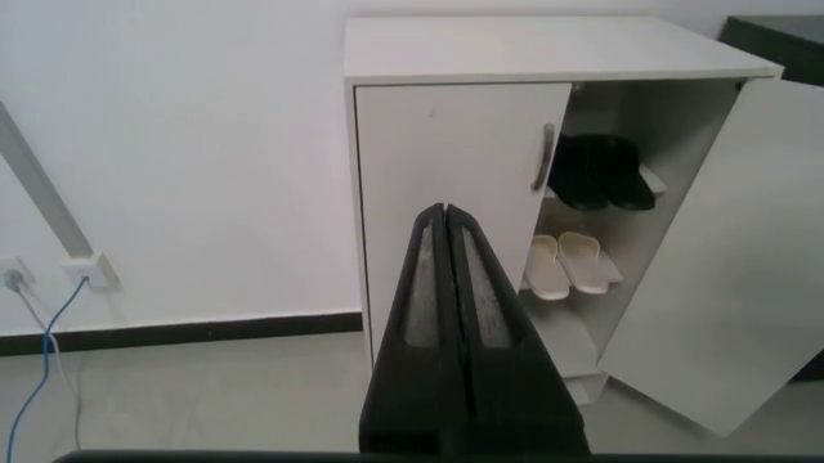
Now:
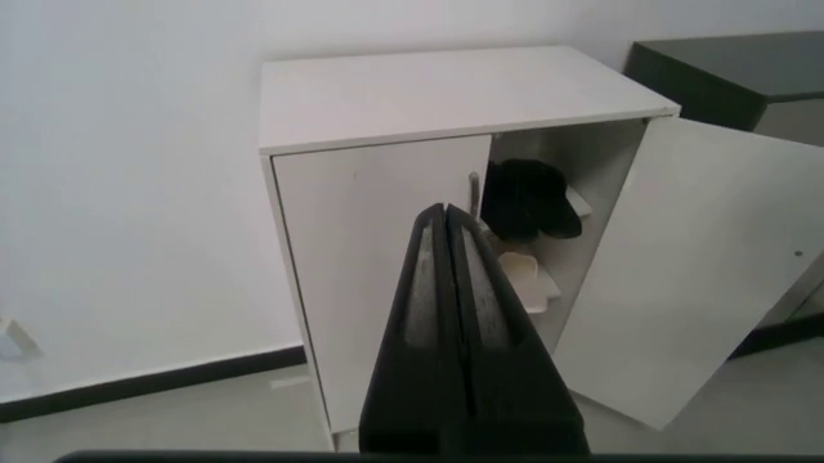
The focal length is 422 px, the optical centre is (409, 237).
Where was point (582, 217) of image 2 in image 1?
[656, 194]
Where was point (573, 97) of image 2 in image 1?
[664, 53]
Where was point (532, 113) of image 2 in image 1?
[618, 64]
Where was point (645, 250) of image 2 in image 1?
[728, 233]
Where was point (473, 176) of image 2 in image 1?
[548, 128]
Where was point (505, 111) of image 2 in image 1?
[588, 60]
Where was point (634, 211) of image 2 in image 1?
[719, 188]
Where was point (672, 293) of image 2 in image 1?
[754, 285]
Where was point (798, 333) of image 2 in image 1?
out of view
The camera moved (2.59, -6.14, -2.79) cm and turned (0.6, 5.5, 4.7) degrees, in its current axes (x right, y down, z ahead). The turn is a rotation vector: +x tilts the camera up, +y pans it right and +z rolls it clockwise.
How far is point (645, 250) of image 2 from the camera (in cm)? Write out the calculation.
Match in image 1: (728, 233)
Lens distortion: small
With the camera's turn undone = (728, 233) rotated by (-0.6, -5.5, -4.7) degrees = (667, 215)
Parallax in y = 215 - 250 = -35 px
Pixels from centre = 215 - 237 = -22 px
Depth = (focal length * move down - pixels from centre * move ahead) / parallax = (422 * (-6.14) - (-22) * (-2.79)) / (-35) = (-2591.08 - 61.38) / (-35) = -2652.46 / (-35) = 75.8 cm
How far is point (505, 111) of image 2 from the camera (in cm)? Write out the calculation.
Match in image 1: (588, 60)
Lens distortion: small
With the camera's turn undone = (588, 60) rotated by (-0.6, -5.5, -4.7) degrees = (527, 59)
Parallax in y = 59 - 111 = -52 px
Pixels from centre = 59 - 237 = -178 px
Depth = (focal length * move down - pixels from centre * move ahead) / parallax = (422 * (-6.14) - (-178) * (-2.79)) / (-52) = (-2591.08 - 496.62) / (-52) = -3087.7 / (-52) = 59.4 cm
